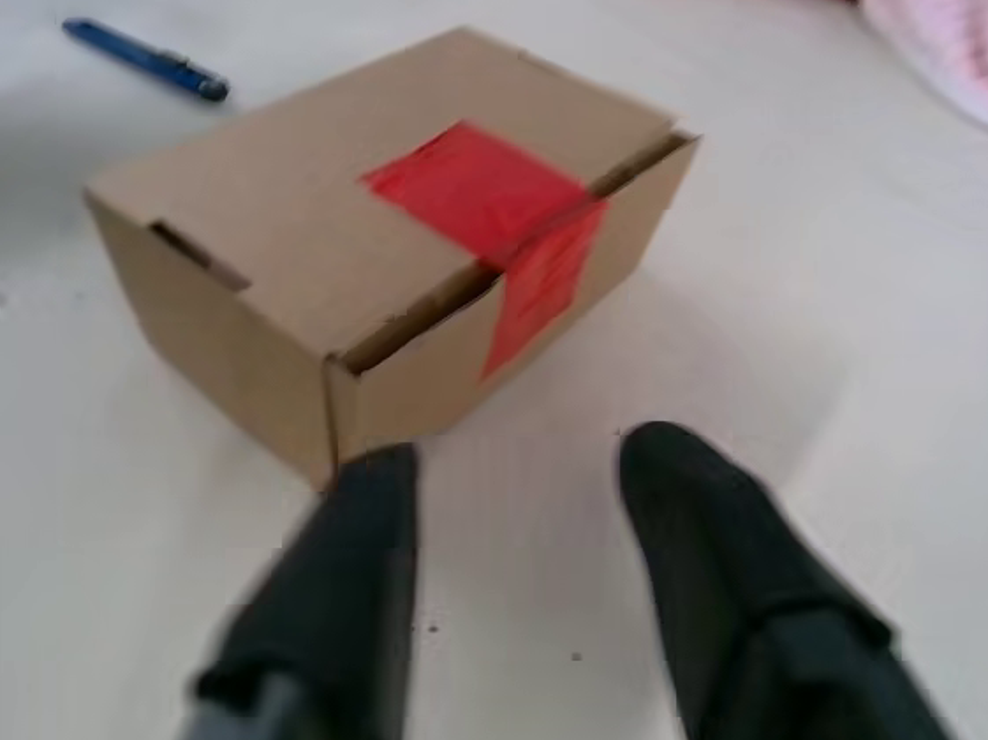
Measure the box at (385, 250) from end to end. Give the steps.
Physical size ≈ 16.4 cm
Endpoints: (160, 353), (672, 120)
Size in the image = √((672 − 160)² + (353 − 120)²) = 563 px
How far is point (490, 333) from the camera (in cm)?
17.7
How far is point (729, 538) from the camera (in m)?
0.067
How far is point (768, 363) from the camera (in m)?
0.229
